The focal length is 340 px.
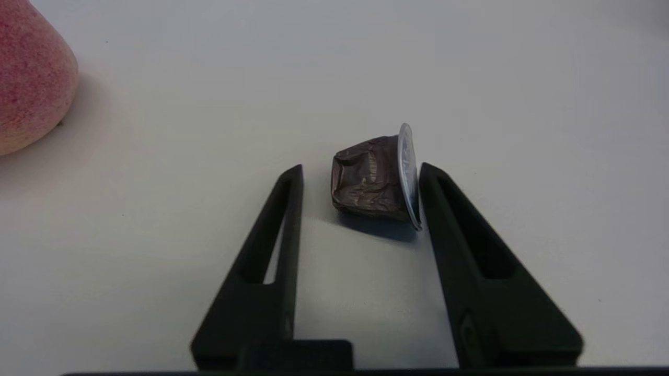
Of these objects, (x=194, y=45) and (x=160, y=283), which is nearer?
(x=160, y=283)

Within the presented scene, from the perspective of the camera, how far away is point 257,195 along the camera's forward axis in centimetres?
12.9

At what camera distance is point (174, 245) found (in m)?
0.120

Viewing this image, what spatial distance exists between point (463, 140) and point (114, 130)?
0.147m

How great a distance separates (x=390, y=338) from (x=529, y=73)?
134 millimetres

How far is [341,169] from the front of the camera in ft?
0.376

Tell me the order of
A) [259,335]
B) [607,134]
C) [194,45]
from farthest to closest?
[194,45]
[607,134]
[259,335]

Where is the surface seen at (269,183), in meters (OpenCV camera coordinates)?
(-0.027, -0.004, 0.131)

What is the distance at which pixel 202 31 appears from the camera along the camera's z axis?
0.168 metres

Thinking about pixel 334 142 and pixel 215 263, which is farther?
pixel 334 142

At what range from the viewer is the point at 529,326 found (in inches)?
2.84

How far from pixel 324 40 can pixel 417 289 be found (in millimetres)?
123

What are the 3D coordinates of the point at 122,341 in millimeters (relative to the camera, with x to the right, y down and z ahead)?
(-69, 48, 106)

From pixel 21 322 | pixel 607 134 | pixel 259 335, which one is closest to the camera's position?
pixel 259 335

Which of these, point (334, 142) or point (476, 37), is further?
point (476, 37)

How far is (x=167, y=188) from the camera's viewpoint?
5.12 inches

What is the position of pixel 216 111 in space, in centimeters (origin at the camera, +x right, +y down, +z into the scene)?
(-5.3, -3.5, 14.6)

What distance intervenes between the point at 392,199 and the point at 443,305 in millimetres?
40

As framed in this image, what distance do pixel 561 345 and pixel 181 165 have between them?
0.440ft

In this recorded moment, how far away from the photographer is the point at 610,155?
137 millimetres

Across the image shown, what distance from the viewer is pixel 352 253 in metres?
0.119

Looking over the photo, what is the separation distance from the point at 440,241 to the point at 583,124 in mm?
92

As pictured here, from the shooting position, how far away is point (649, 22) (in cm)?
17.2
